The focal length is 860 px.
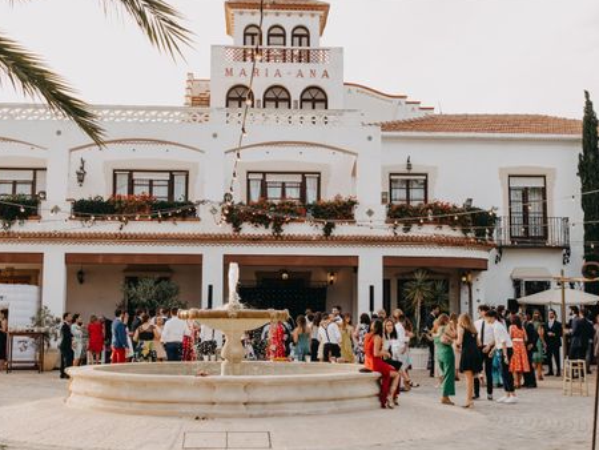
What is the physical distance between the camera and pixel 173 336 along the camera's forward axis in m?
18.3

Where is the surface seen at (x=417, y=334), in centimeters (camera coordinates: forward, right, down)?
(2397, 327, 305)

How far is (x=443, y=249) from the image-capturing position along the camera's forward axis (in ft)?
84.7

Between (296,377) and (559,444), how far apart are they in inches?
132

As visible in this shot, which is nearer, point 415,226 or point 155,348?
point 155,348

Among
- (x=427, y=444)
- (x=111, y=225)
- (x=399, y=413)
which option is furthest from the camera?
(x=111, y=225)

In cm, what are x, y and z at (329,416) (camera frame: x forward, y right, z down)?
(1132, 39, 250)

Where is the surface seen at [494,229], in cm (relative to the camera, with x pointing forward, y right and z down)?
(2804, 635, 15)

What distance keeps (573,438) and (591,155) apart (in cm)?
1999

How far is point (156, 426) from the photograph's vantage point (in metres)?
10.4

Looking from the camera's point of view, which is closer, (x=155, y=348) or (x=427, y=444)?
(x=427, y=444)

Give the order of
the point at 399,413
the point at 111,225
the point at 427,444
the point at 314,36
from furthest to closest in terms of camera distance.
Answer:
the point at 314,36
the point at 111,225
the point at 399,413
the point at 427,444

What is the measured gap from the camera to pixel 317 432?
10222mm

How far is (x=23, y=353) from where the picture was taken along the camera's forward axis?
22546 millimetres

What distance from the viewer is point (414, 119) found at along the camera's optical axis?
1236 inches

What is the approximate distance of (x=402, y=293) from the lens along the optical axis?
2822 cm

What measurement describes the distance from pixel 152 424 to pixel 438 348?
6167mm

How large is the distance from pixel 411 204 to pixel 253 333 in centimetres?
707

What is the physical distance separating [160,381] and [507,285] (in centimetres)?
1971

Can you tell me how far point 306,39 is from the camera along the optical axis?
3424cm

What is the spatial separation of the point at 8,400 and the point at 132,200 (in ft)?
37.4

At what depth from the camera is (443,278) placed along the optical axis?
28.6 m

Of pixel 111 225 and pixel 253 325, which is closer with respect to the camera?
pixel 253 325
